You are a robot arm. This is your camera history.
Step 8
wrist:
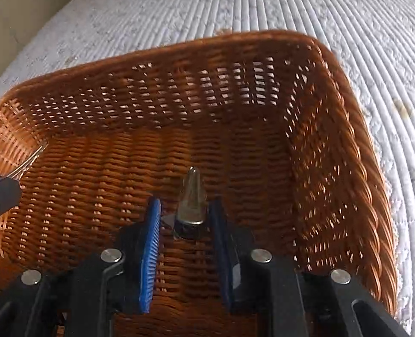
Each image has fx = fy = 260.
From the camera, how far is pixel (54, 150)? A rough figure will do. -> ~21 centimetres
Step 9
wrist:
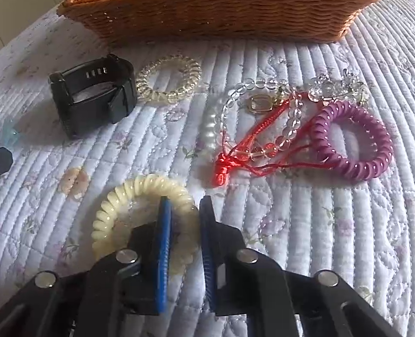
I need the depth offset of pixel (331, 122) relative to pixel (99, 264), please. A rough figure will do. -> ~7 centimetres
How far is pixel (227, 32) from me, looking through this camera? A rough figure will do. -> ~21 centimetres
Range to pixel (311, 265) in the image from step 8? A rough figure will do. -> ~12 centimetres
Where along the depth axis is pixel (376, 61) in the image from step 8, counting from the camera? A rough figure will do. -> ~22 centimetres
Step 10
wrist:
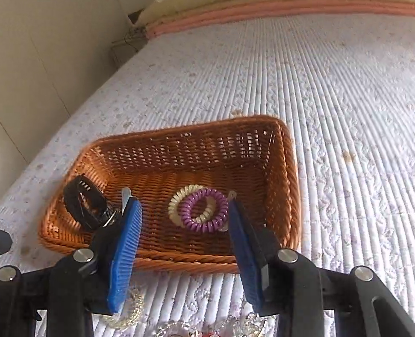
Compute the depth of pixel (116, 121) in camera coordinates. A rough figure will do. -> ~54 centimetres
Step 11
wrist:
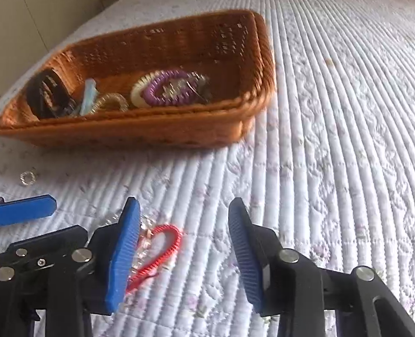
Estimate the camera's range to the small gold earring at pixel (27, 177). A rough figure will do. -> ~25 centimetres
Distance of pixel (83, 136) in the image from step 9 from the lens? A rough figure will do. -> ~17 centimetres
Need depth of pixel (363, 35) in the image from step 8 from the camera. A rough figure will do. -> ~24 centimetres
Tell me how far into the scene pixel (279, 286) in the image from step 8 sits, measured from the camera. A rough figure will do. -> ~7 centimetres
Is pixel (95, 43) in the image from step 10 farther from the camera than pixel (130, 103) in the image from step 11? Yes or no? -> Yes
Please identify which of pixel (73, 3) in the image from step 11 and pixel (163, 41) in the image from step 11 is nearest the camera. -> Pixel (163, 41) in the image from step 11
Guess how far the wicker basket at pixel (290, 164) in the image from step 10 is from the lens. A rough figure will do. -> ~25 centimetres
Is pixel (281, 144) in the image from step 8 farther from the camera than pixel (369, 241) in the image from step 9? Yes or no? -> Yes
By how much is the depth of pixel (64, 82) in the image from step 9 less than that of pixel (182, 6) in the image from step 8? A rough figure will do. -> 20 centimetres
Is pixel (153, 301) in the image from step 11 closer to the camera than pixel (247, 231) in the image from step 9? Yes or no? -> No
